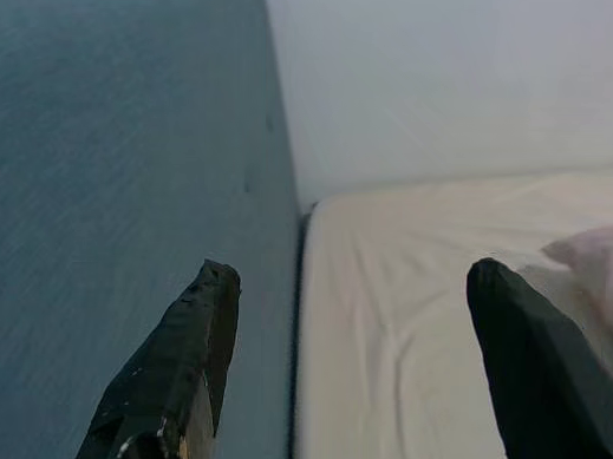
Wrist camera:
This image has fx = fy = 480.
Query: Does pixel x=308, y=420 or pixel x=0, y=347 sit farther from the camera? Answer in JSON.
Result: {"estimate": "pixel x=308, y=420"}
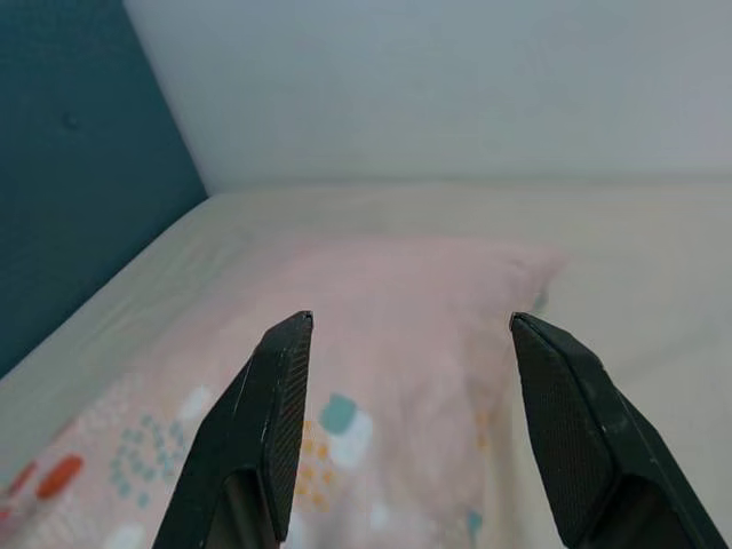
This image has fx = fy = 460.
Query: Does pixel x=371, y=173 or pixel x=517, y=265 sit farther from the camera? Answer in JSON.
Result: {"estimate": "pixel x=371, y=173"}
